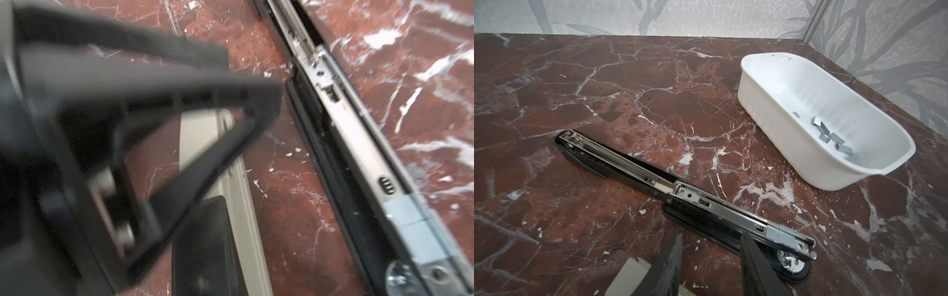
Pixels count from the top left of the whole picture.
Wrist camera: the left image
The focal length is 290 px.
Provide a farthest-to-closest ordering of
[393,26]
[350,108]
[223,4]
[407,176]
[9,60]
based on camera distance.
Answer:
[223,4] → [393,26] → [350,108] → [407,176] → [9,60]

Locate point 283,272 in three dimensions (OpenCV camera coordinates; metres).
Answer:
(0.024, 0.064, 0.158)

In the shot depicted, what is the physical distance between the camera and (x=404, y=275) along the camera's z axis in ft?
0.440

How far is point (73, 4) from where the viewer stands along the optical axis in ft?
1.199

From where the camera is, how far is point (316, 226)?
0.166 meters

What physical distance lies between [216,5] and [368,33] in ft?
0.451

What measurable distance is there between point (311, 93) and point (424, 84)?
0.071 meters

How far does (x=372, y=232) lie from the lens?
0.487ft

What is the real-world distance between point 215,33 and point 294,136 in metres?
0.123

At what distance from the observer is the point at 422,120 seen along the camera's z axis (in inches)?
7.04

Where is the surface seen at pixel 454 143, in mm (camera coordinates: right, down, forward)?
(115, -2, 168)

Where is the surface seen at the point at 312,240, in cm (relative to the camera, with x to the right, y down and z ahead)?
(4.1, 4.8, 16.3)

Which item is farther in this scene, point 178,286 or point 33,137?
point 178,286

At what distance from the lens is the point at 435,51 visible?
19.7 centimetres

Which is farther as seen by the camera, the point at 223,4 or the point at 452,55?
the point at 223,4

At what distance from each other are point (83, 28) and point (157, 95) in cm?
5.0

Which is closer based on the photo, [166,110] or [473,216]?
[166,110]

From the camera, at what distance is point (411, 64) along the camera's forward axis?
0.648 ft

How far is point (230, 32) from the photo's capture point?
0.847ft

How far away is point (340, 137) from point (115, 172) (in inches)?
4.74

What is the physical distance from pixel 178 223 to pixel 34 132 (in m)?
0.050

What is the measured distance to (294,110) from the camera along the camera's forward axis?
198mm

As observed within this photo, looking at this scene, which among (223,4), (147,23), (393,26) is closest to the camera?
(393,26)
